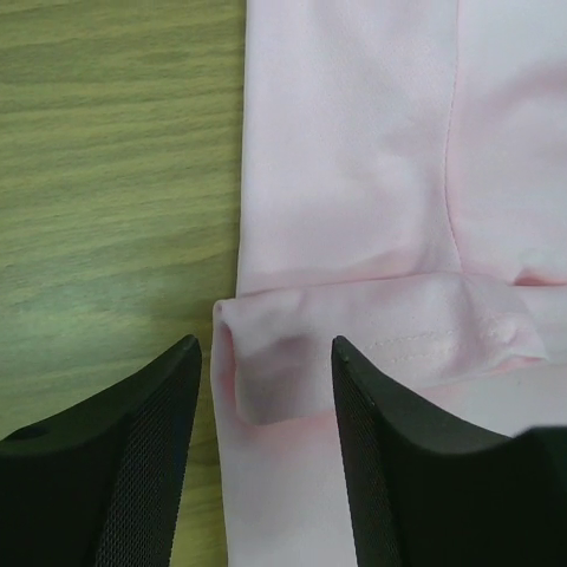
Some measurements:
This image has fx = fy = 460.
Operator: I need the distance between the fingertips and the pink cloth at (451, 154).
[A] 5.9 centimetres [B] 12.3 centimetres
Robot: B
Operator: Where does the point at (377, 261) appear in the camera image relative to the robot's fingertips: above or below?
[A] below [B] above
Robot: B
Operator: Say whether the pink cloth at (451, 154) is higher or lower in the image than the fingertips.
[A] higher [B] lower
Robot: A
